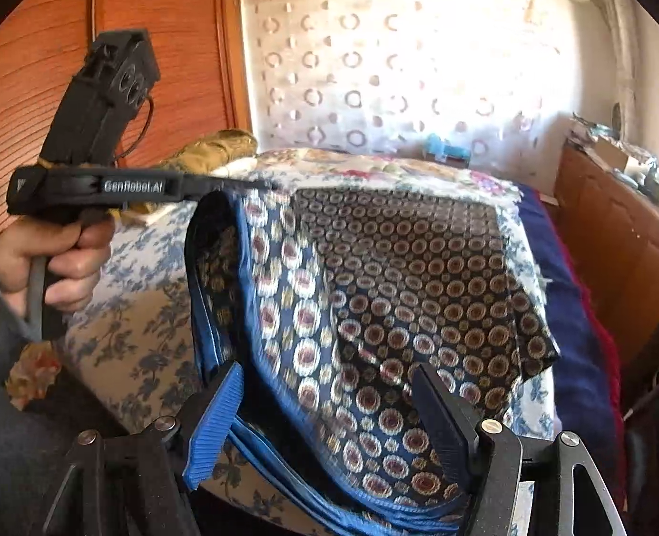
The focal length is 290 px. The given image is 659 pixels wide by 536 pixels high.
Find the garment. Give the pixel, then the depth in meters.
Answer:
(407,307), 0.224 meters

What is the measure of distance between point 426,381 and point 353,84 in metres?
2.192

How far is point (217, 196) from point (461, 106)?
6.837 feet

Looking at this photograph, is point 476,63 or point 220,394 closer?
point 220,394

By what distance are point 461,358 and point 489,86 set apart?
2064 mm

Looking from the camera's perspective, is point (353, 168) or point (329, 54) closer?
point (353, 168)

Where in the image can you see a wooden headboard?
(26, 93)

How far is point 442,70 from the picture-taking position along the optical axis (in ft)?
5.034

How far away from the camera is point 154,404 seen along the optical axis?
0.591 feet

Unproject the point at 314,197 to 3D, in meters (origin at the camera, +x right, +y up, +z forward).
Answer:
(-0.019, 0.093, 0.379)

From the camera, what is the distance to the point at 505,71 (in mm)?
1344

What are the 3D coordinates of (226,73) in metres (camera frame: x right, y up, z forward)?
(-0.502, 0.974, 1.152)

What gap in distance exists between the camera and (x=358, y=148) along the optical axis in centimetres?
209.1

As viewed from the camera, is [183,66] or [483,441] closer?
[483,441]

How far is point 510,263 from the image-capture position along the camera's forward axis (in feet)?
0.947

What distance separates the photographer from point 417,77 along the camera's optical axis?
163.1cm

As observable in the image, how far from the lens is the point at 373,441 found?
0.142 meters

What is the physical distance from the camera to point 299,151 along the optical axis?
1.541 m

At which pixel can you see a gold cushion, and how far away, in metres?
[212,150], 0.495 metres

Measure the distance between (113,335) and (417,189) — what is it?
1137mm
